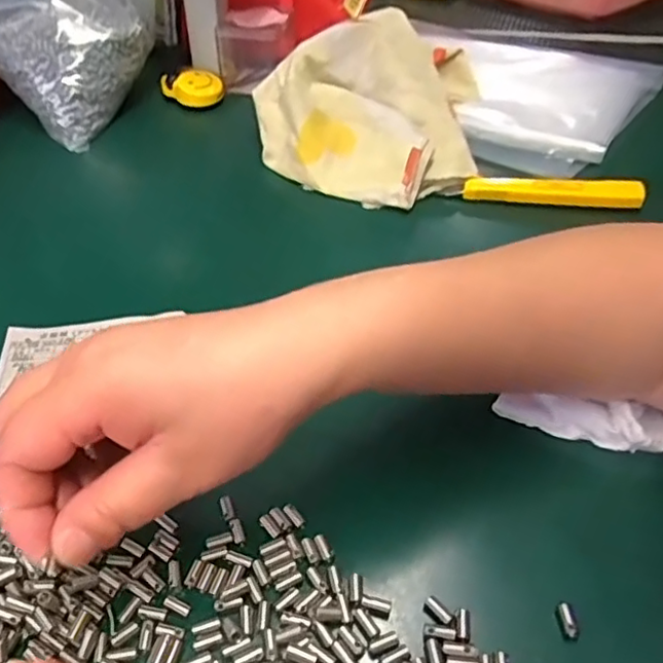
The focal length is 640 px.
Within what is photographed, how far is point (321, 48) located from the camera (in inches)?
20.20

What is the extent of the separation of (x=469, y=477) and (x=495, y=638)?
80mm

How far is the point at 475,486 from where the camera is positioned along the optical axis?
0.308m

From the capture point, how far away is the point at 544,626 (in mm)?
258

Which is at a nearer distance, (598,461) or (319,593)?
(319,593)

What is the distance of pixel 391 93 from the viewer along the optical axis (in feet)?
1.660

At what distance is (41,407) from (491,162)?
1.312 feet

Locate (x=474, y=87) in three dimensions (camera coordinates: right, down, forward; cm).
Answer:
(11.0, -18.9, 55.1)

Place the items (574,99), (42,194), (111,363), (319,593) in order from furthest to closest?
(42,194) > (574,99) > (319,593) > (111,363)

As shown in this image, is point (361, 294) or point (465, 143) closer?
point (361, 294)

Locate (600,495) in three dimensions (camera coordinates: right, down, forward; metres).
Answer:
(0.125, 0.079, 0.306)

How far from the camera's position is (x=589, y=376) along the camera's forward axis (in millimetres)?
291

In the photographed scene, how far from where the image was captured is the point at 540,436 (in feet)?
1.072

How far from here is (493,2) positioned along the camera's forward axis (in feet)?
2.364

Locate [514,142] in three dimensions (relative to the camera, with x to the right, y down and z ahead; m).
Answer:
(0.134, -0.137, 0.517)

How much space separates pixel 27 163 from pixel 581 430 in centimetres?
52.8

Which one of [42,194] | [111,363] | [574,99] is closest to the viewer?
[111,363]

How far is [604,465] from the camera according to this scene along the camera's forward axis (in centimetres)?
31.5

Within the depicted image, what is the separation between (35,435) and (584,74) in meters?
0.528

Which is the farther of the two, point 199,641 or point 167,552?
point 167,552

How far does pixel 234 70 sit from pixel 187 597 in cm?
51.5

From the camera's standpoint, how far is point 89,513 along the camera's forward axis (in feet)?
0.651

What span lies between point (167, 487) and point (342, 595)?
101mm
